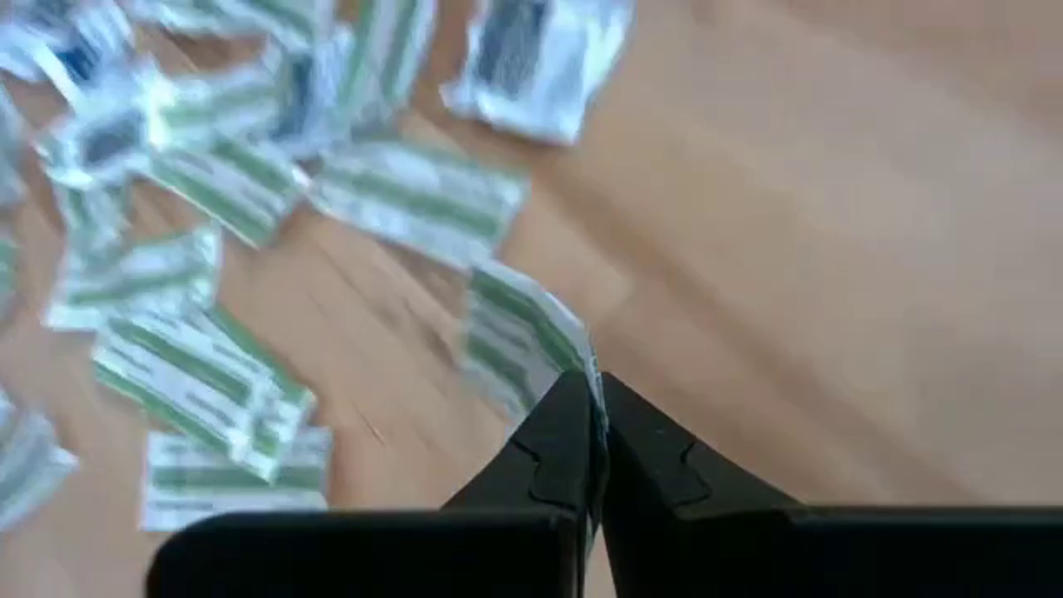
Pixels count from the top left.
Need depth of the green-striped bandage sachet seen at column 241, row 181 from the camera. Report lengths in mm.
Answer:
about 210 mm
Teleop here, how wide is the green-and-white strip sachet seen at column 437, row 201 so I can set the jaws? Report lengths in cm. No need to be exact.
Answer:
about 3 cm
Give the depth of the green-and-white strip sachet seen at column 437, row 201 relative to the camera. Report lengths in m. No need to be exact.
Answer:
about 0.18 m
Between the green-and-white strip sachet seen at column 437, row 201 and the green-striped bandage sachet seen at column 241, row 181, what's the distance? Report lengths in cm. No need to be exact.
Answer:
about 9 cm
